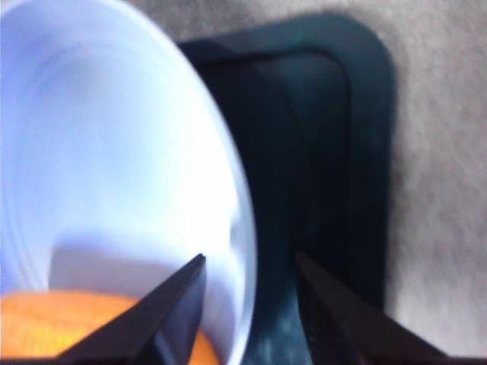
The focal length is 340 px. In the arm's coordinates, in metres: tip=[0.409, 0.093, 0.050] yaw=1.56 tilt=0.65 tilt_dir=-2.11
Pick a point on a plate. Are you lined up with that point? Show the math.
Plate: pixel (115, 152)
Going straight down, the gripper lands at: (252, 263)
Error right in the picture ~ -0.067 m
Error up in the picture ~ 0.039 m
Picture right, in the arm's axes = (cos(yaw), sin(yaw)) = (cos(1.56), sin(1.56)) = (0.011, 1.000)
Picture up, in the arm's axes = (-sin(yaw), cos(yaw)) = (-1.000, 0.011)
Move = error right * picture right + error up * picture up = -0.067 * (0.011, 1.000) + 0.039 * (-1.000, 0.011) = (-0.040, -0.067) m
New position = tip + move = (0.409, 0.093) + (-0.040, -0.067) = (0.369, 0.026) m
Distance to move = sqrt((-0.040)**2 + (-0.067)**2) = 0.078 m
Lined up (within 0.02 m)? 0.078 >= 0.02, so no
